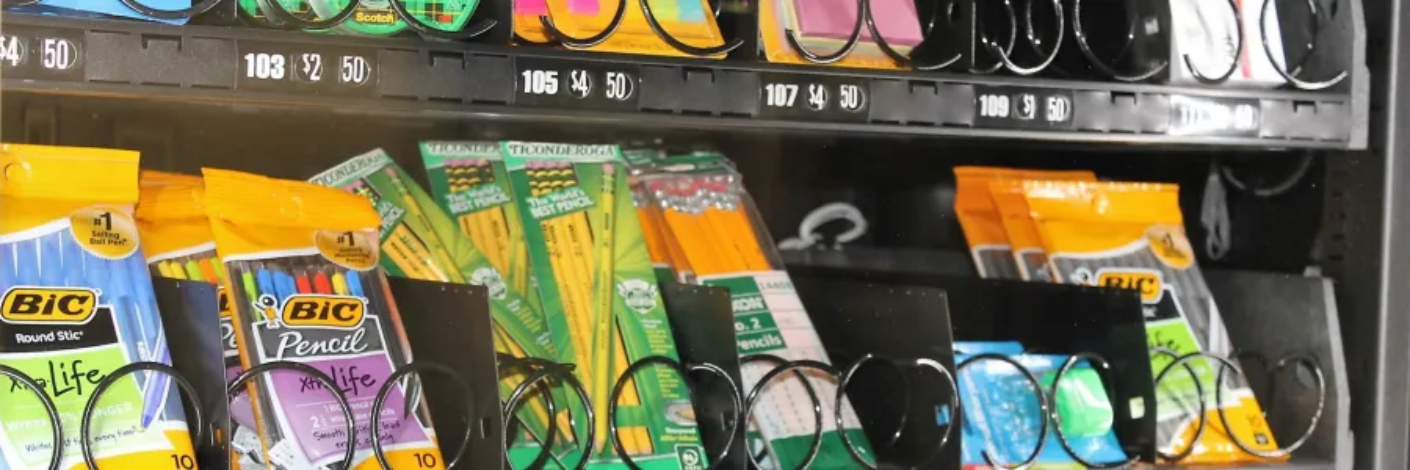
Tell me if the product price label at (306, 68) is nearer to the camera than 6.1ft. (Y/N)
Y
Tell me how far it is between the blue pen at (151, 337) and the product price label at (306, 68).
~0.6ft
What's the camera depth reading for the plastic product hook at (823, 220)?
Depth: 5.6ft.
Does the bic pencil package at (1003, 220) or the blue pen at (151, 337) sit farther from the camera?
The bic pencil package is farther.
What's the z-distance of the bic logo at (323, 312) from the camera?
Maybe 4.3ft.
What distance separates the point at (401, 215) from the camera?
4.8ft, roughly.
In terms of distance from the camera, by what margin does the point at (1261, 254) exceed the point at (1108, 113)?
Around 0.8ft, I think.
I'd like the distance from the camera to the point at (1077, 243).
About 5.2ft.
